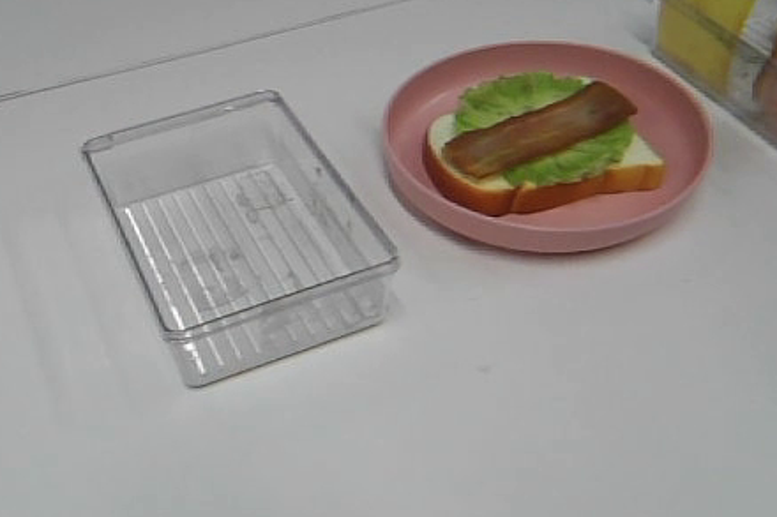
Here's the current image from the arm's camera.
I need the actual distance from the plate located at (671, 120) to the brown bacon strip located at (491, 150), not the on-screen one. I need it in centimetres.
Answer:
Best guess: 13.4 cm.
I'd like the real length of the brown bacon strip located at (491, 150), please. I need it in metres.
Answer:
Best guess, 0.124 m.
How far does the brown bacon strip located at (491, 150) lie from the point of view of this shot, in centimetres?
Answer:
Depth: 54.8 cm.
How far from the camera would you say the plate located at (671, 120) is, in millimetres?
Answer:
Roughly 583 mm.
